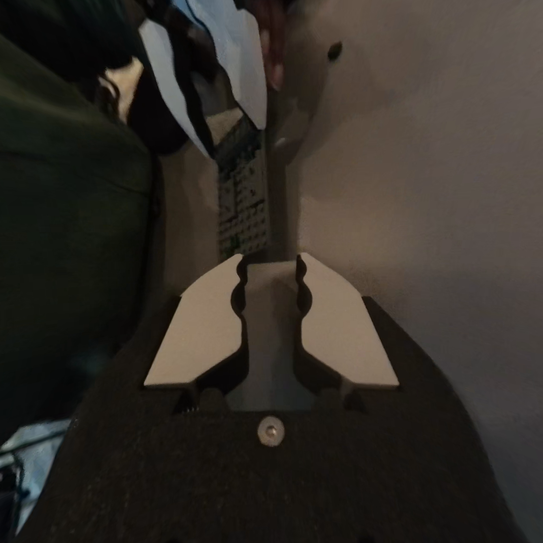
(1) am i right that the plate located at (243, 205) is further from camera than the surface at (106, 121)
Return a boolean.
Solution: false
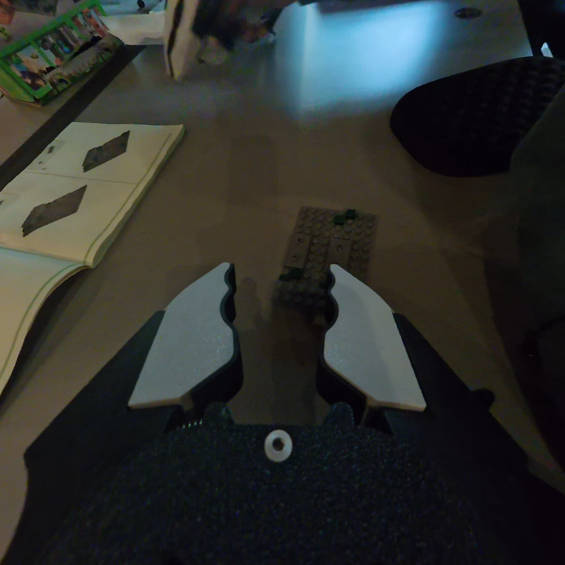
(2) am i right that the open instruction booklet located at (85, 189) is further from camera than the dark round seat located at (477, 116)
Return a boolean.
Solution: true
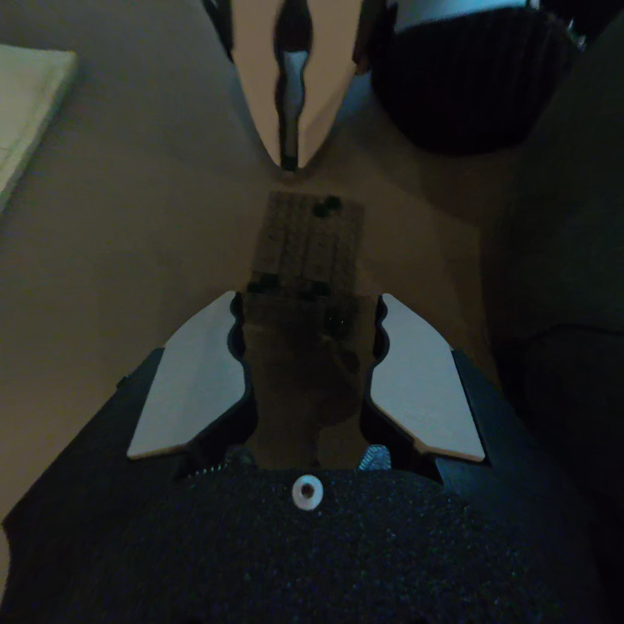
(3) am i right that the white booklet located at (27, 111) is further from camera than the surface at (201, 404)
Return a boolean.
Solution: true
